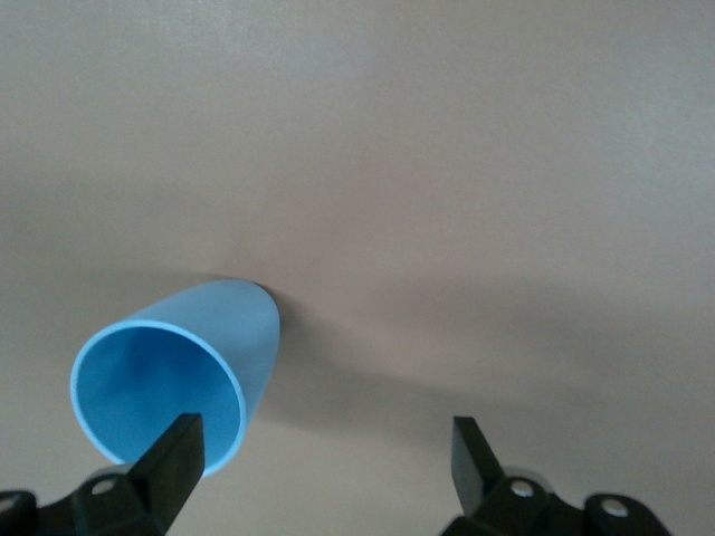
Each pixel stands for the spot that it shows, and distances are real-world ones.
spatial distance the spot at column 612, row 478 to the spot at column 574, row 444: 0.039 m
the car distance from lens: not in this picture
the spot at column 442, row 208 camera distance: 0.257 m
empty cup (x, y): column 180, row 385
